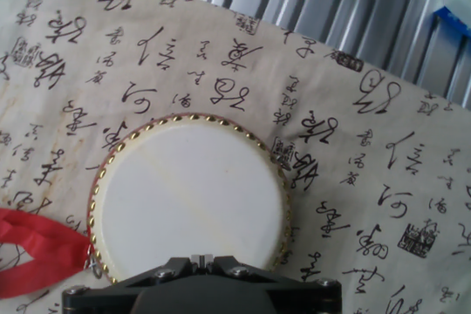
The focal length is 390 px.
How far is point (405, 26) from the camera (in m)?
0.461
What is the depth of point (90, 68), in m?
0.424
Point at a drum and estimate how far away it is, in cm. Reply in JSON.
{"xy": [190, 195], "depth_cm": 30.3}
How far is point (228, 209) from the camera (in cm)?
30.4
